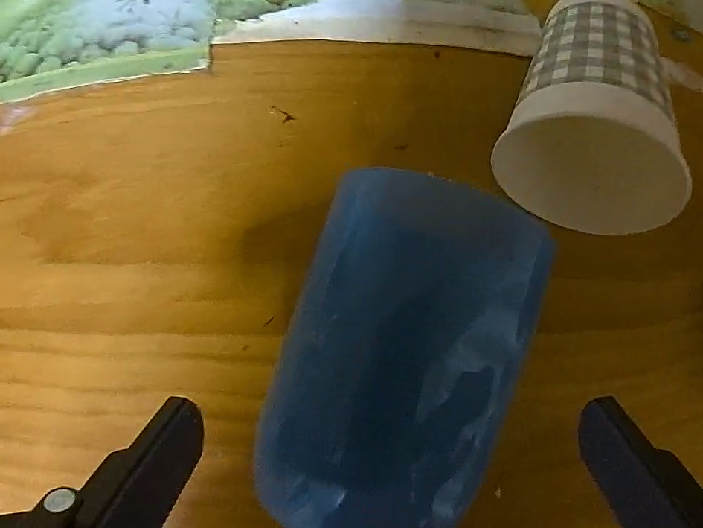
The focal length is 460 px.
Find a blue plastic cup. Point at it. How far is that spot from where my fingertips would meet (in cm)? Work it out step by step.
Where the fingertips would meet: pixel (385, 390), depth: about 13.1 cm
Blue plastic cup: pixel (416, 312), depth: about 10.9 cm
Forward = object depth - fingertip depth = 10.9 - 13.1 = -2.2 cm
Right of the fingertips: about 0.7 cm
Down from the fingertips: about -2.5 cm
Total distance = sqrt(forward^2 + right^2 + down^2) = sqrt((-2.2)^2 + 0.7^2 + (-2.5)^2) = 3.4 cm
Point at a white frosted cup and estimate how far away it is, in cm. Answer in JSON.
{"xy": [590, 154], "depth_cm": 13.4}
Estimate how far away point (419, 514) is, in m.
0.10
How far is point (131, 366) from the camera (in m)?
0.15
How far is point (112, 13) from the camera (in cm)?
16.5
